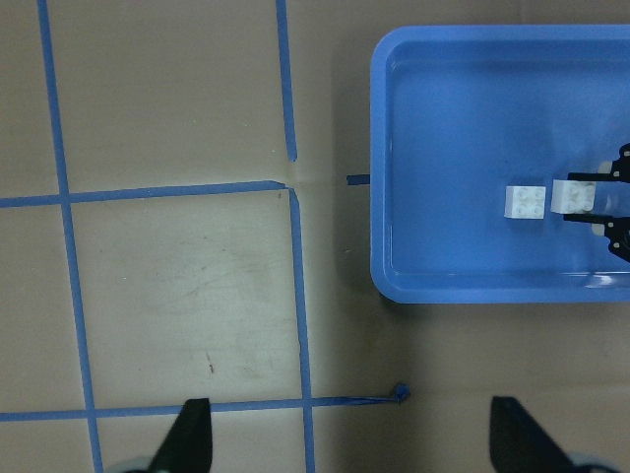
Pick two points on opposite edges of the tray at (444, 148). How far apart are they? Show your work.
Real span ≈ 26.3 cm
Edges: (500, 26), (500, 303)
Span in pixels = 303 − 26 = 277 px
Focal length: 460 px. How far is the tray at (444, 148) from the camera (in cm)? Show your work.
Distance from the camera = focal length × real span / span in pixels = 460 × 26.3 / 277 = 43.7 cm
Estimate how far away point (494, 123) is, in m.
0.461
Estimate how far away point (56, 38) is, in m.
0.459
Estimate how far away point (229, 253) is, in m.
0.483
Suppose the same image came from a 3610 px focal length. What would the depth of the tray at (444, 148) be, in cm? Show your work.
Distance from the camera = focal length × real span / span in pixels = 3610 × 26.3 / 277 = 342.8 cm
